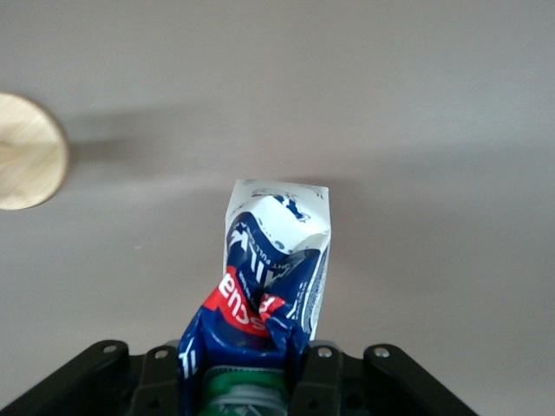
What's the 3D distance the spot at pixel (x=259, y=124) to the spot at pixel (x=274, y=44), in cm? About 8.5 cm
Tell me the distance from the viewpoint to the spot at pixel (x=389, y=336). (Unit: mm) About 408 mm
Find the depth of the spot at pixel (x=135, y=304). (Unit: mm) About 402 mm
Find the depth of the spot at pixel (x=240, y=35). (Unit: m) About 0.354 m
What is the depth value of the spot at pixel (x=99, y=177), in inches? About 14.9 in
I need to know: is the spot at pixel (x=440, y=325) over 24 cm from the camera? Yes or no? Yes
